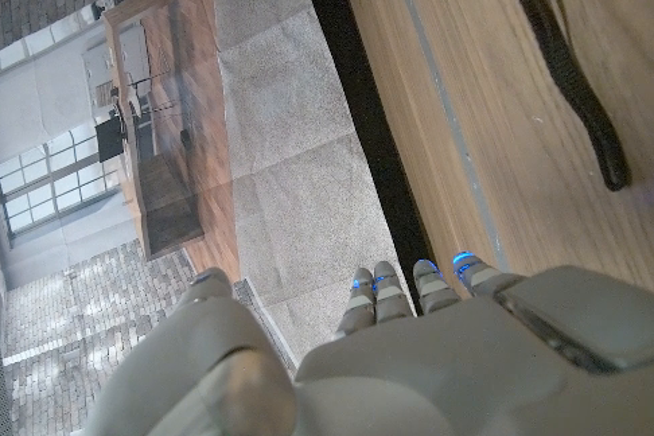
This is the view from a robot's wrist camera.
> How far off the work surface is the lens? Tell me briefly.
The camera is at 11.6 centimetres.
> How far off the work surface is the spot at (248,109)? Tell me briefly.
It's 23.1 centimetres up.
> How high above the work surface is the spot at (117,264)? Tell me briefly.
Its height is 54.9 centimetres.
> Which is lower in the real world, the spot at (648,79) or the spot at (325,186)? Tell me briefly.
It's the spot at (648,79).
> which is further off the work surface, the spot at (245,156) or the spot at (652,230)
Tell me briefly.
It's the spot at (245,156).
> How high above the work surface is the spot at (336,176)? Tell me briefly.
It's 11.4 centimetres up.
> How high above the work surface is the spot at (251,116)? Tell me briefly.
Its height is 22.8 centimetres.
